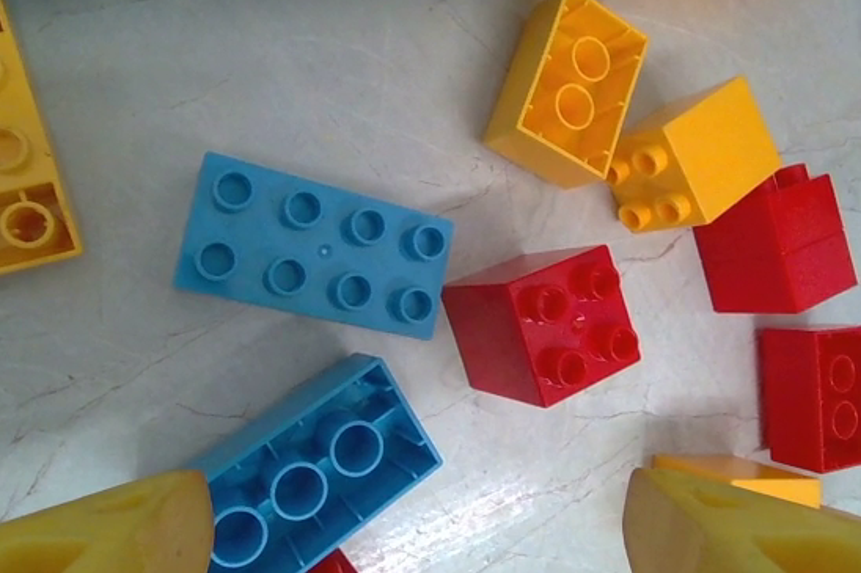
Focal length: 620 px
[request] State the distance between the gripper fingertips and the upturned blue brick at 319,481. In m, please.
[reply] 0.055
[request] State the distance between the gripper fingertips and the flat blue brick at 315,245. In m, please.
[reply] 0.071
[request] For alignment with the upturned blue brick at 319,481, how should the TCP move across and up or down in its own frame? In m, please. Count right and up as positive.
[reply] [-0.022, -0.033]
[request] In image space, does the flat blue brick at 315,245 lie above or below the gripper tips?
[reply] above
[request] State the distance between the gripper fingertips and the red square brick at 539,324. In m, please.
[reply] 0.066
